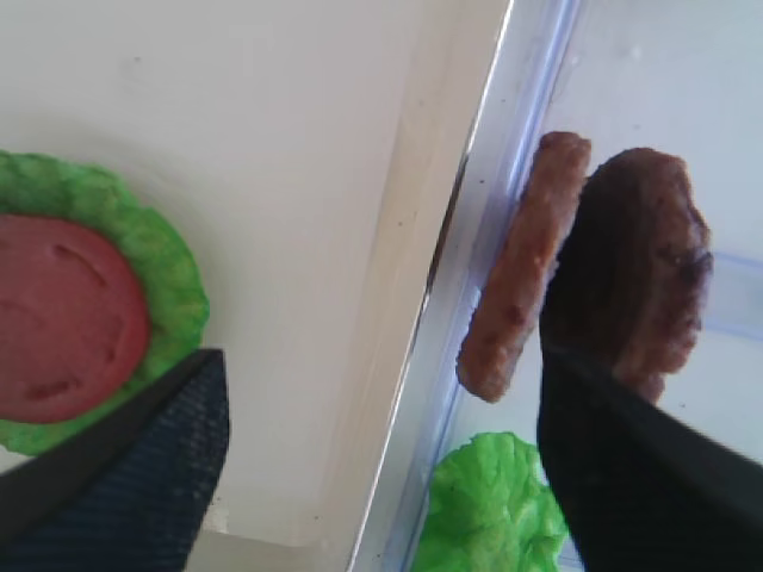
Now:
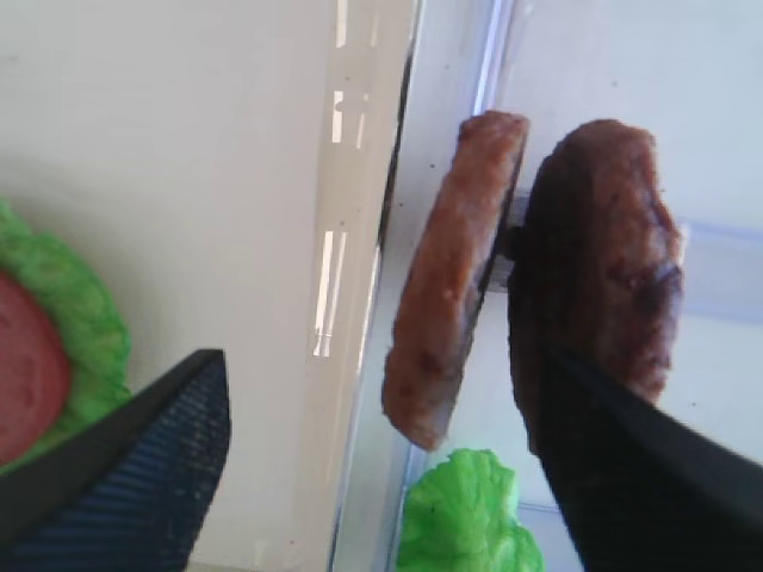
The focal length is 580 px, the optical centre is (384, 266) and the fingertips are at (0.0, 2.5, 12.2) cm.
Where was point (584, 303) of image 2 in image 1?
[630, 282]
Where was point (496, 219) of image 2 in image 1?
[575, 207]
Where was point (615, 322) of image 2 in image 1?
[662, 291]
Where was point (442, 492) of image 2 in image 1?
[463, 472]
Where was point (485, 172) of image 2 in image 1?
[565, 172]
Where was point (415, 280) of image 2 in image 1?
[510, 249]
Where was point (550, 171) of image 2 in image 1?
[593, 187]
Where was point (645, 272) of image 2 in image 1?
[687, 253]
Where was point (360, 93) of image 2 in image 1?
[432, 114]
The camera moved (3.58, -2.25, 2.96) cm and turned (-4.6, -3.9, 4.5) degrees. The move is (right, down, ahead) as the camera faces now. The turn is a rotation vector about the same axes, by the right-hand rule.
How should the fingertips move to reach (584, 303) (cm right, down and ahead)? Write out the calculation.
Match in image 1: (630, 282)
Lens distortion: small
Without the rotation = (630, 282) rotated by (4.6, 3.9, -4.5) degrees = (677, 214)
Shift in x = 677 - 584 = 93 px
Pixels from centre = 677 - 384 = 293 px
Depth = (focal length * move right - pixels from centre * move ahead) / shift = (580 * 3.58 - 293 * 2.96) / 93 = (2076.4 - 867.28) / 93 = 1209.12 / 93 = 13.0 cm
Right of the camera = (x - centre x) * depth / focal length = (584 - 384) * 13.0 / 580 = 4.5 cm
Down from the camera = (y - centre y) * depth / focal length = (303 - 266) * 13.0 / 580 = 0.8 cm
Offset = (right, down, depth) - fingertips = (4.5, 0.8, 13.0) - (0.0, 2.5, 12.2) = (4.5, -1.7, 0.8) cm
Is that point where the fingertips would close? maybe
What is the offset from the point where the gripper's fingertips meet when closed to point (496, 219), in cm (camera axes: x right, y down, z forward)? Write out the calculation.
Match in image 1: (575, 207)
Lens distortion: small
Without the rotation = (575, 207) rotated by (4.6, 3.9, -4.5) degrees = (615, 140)
Shift in x = 615 - 496 = 119 px
Pixels from centre = 615 - 384 = 231 px
Depth = (focal length * move right - pixels from centre * move ahead) / shift = (580 * 3.58 - 231 * 2.96) / 119 = (2076.4 - 683.76) / 119 = 1392.64 / 119 = 11.7 cm
Right of the camera = (x - centre x) * depth / focal length = (496 - 384) * 11.7 / 580 = 2.3 cm
Down from the camera = (y - centre y) * depth / focal length = (219 - 266) * 11.7 / 580 = -0.9 cm
Offset = (right, down, depth) - fingertips = (2.3, -0.9, 11.7) - (0.0, 2.5, 12.2) = (2.3, -3.4, -0.5) cm
Is that point where the fingertips would close? no
